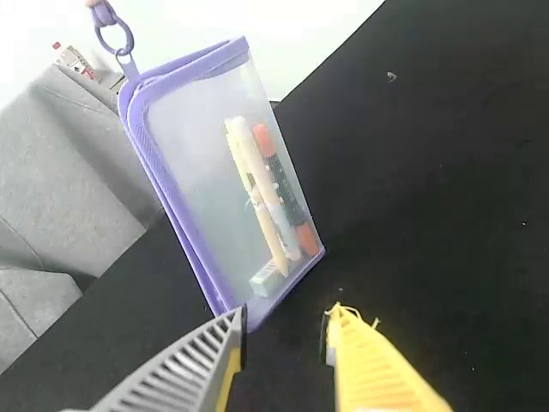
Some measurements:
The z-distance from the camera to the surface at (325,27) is 119.8 centimeters.
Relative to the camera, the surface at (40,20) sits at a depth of 170.8 centimeters.
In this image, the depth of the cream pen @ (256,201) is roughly 31.9 centimeters.
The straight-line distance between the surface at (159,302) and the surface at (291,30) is 114.4 centimeters.
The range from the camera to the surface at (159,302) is 46.8 centimeters.
